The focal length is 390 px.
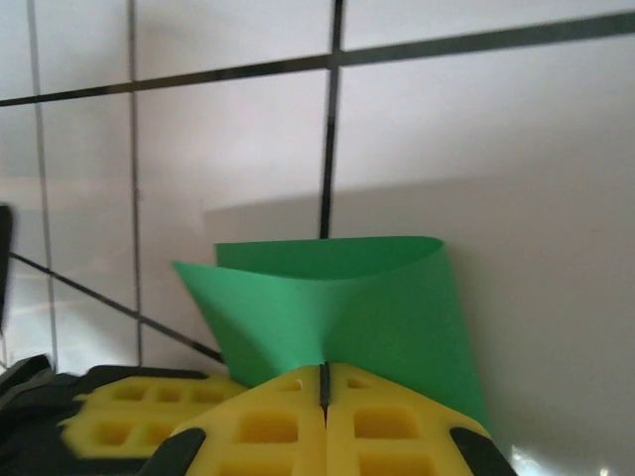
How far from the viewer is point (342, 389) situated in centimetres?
7.7

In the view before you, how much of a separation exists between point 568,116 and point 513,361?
5.2 centimetres

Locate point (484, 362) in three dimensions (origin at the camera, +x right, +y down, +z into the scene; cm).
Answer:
(3.8, 2.7, 8.9)

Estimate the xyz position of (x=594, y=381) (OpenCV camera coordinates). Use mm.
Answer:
(55, 28, 77)

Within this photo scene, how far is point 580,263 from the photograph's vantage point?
0.076 metres

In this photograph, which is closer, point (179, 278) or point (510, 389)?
point (510, 389)

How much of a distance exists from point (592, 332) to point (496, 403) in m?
0.026

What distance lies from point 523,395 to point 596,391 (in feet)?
0.045

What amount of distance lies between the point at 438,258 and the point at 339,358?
3.5cm

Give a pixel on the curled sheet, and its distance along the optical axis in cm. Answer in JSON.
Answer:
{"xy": [397, 317], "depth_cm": 8.6}

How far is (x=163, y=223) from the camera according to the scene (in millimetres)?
158

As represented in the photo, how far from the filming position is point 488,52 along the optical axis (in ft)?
0.266

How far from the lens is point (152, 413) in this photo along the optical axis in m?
0.115

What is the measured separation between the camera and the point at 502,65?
80mm

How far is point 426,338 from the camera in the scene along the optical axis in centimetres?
8.6

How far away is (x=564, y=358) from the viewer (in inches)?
3.13

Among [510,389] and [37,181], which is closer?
[510,389]
